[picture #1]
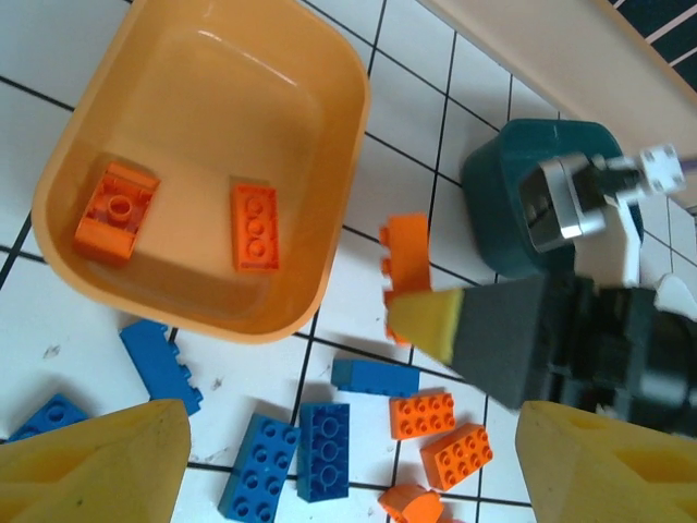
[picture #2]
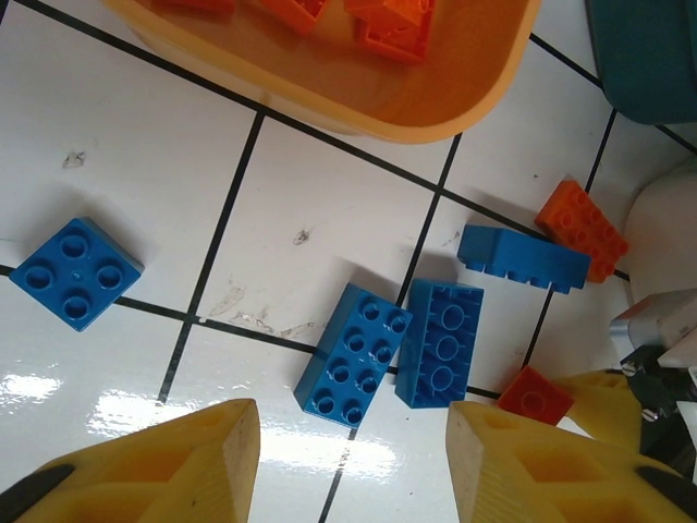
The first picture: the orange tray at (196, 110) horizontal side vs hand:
Left.
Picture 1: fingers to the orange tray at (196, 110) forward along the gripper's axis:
269 mm.
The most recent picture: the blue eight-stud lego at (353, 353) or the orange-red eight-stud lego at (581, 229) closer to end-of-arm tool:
The blue eight-stud lego.
